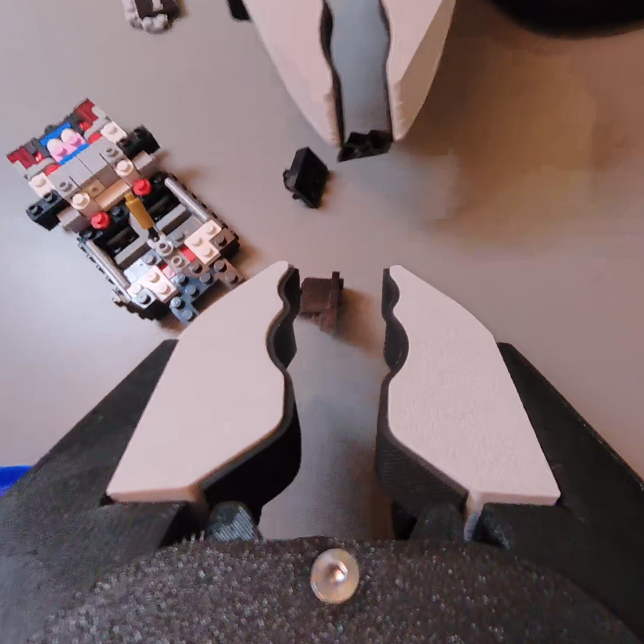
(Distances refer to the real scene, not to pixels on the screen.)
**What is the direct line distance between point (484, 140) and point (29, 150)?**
around 8.8 in

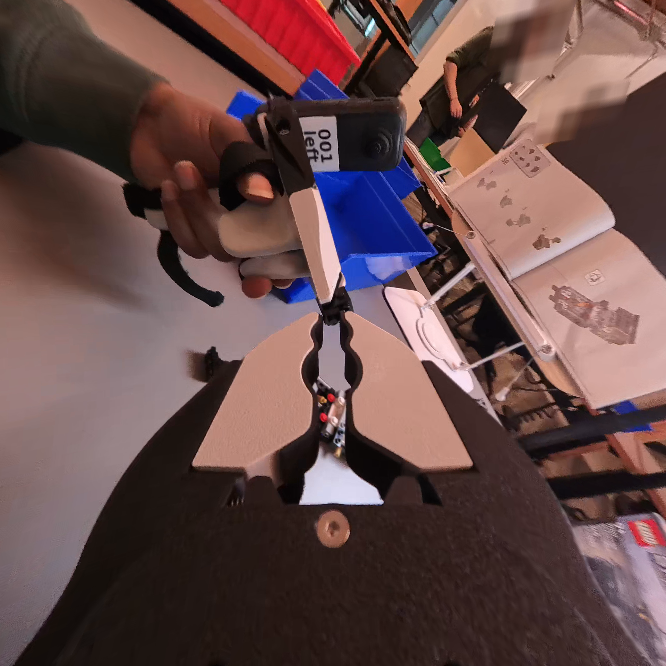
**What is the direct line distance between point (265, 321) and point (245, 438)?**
around 8.9 in

